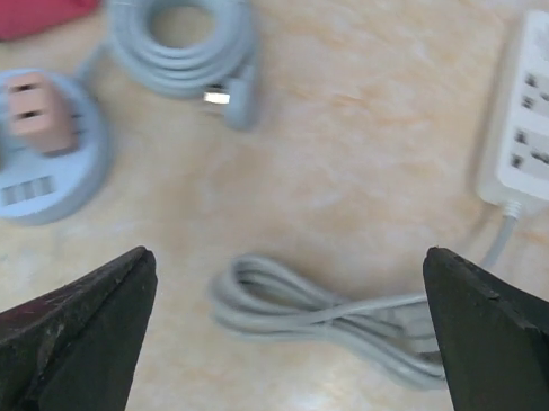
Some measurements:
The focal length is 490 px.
Distance, pixel column 496, row 0 to pixel column 50, row 26 in centimetres?
37.0 centimeters
How far is pixel column 322, row 57 from where the picture was taken in centimetres?
38.8 centimeters, roughly.
distance from camera to pixel column 47, row 226 in centimetres?
The camera is 36.1 centimeters from pixel column 47, row 226.
